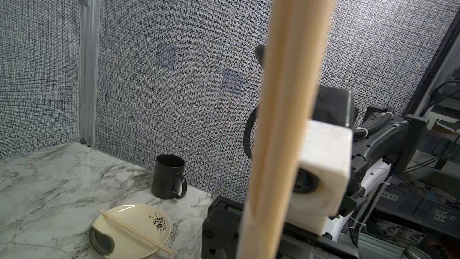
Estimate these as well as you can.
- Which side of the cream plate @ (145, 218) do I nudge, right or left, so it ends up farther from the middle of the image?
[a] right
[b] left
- [a] right
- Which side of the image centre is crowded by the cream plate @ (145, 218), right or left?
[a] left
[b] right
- [a] left
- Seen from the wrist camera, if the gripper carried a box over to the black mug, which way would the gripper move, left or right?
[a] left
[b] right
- [a] left
